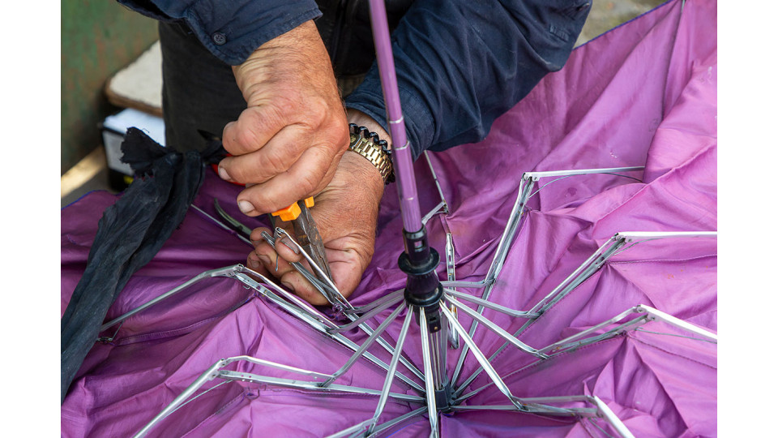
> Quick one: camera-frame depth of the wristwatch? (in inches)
35.9
